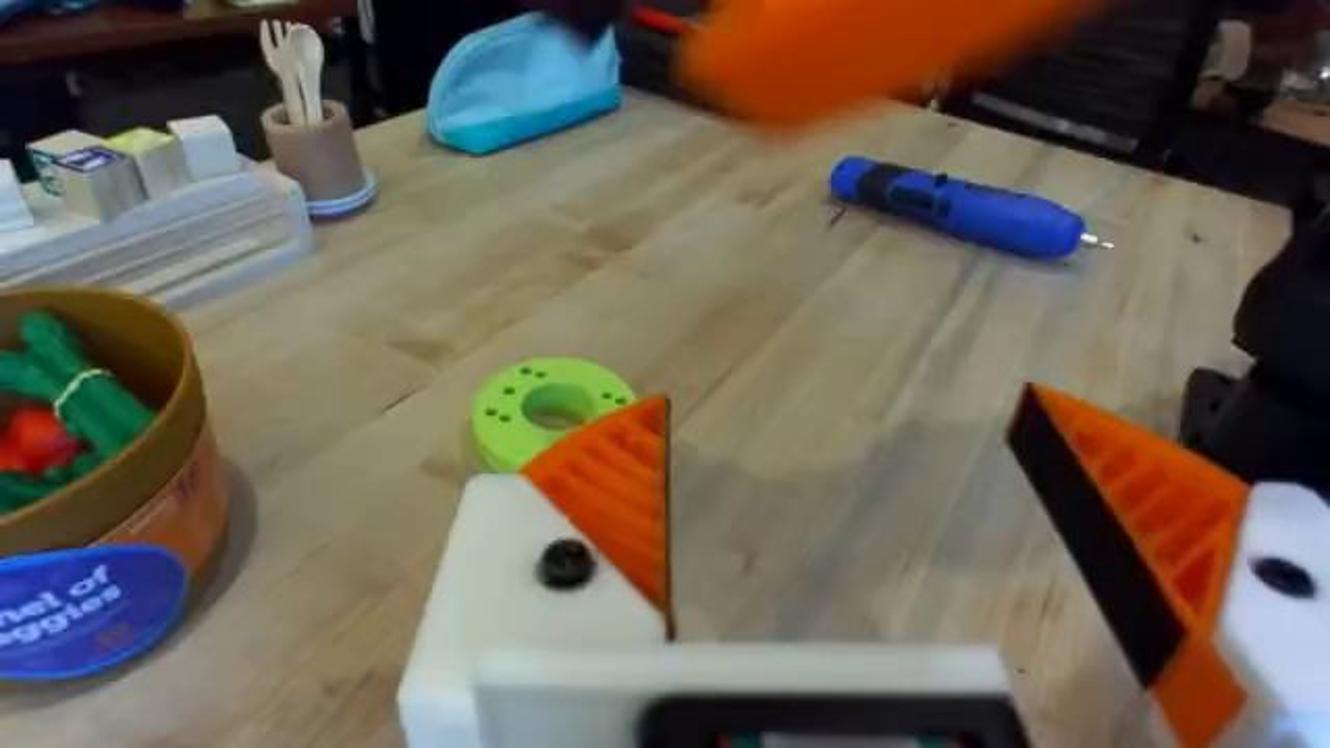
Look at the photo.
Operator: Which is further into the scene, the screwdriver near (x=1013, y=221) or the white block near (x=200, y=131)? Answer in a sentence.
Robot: Looking at the screwdriver near (x=1013, y=221) and the white block near (x=200, y=131), the one further back is the screwdriver.
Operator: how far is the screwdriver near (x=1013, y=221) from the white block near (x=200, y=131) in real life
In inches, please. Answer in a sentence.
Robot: The straight-line distance between the white block near (x=200, y=131) and the screwdriver near (x=1013, y=221) is 22.9 in.
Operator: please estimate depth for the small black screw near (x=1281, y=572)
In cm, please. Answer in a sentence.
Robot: From the viewpoint of this photo, the small black screw near (x=1281, y=572) is 11.6 cm away.
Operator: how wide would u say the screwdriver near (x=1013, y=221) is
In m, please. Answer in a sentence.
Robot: The estimated width of the screwdriver near (x=1013, y=221) is 0.042 m.
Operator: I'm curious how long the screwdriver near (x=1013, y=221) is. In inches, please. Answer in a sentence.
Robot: Taking its longest dimension, the screwdriver near (x=1013, y=221) measures about 9.6 in.
